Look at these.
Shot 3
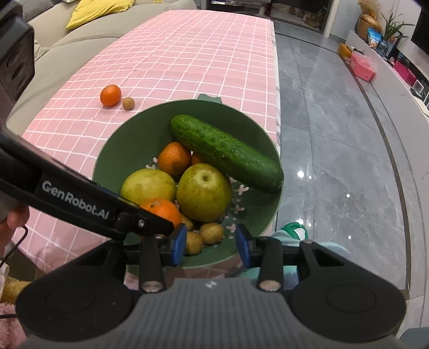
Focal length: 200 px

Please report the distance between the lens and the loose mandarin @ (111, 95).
0.328 metres
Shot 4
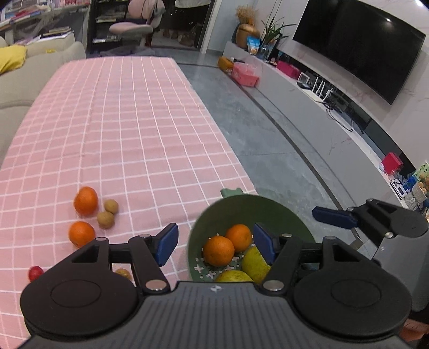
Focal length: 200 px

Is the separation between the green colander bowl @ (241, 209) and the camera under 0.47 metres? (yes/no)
yes
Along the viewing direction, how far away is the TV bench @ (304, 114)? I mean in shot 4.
1.487 metres
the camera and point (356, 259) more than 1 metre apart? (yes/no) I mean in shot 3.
no
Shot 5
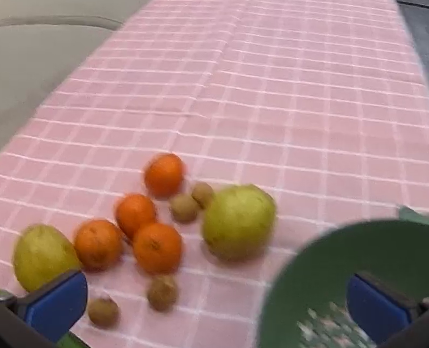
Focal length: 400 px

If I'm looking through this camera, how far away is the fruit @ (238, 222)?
0.332 metres
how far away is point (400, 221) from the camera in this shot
0.284 metres
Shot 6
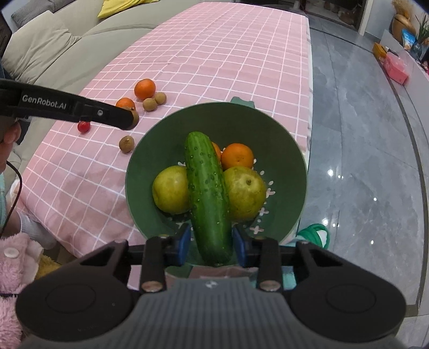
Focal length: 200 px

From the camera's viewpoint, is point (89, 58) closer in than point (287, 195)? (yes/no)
no
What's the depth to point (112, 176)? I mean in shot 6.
0.303 metres
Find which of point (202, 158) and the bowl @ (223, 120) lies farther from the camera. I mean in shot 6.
the bowl @ (223, 120)
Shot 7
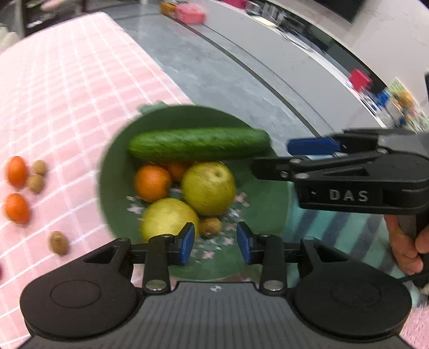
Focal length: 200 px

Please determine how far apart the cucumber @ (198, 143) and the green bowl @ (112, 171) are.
0.094 metres
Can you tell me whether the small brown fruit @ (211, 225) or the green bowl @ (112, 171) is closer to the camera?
the green bowl
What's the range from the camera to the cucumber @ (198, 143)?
0.200 metres
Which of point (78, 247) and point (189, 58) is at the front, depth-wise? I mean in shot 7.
point (78, 247)
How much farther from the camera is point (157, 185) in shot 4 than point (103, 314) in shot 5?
0.049 metres
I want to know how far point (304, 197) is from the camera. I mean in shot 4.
1.058 metres
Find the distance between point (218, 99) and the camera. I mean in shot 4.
1.560 metres
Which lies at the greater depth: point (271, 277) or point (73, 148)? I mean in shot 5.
point (73, 148)
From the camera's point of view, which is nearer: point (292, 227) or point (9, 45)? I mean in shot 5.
point (292, 227)
